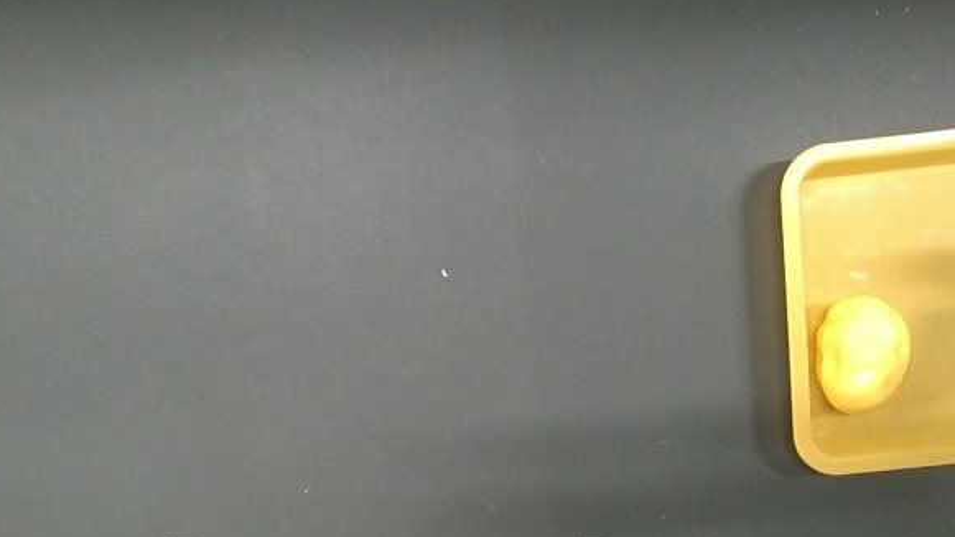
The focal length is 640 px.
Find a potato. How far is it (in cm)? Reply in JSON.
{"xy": [863, 354], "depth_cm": 47.2}
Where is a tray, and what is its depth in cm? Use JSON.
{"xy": [857, 186], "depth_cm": 51.6}
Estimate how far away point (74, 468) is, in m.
0.553
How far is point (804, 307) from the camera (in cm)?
49.9
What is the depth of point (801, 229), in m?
0.518
